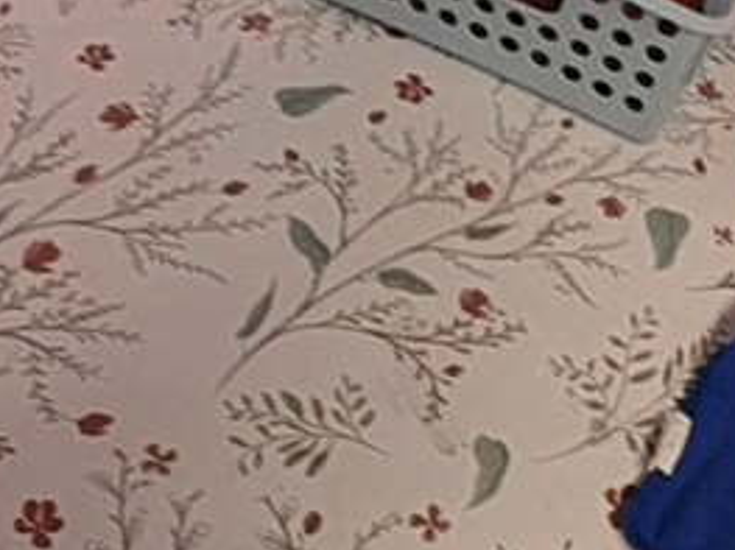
> Camera distance of the surface at (149,330) in m?
0.336 metres
> Depth check: is the surface at (322,121) in front of the surface at (621,467) from the camera's point of view? Yes or no?
no
> Is the surface at (540,99) or is the surface at (375,543) the farther one from the camera?
the surface at (540,99)
> Is the camera closer to the surface at (238,512) than to the surface at (490,82)? Yes or no?
yes
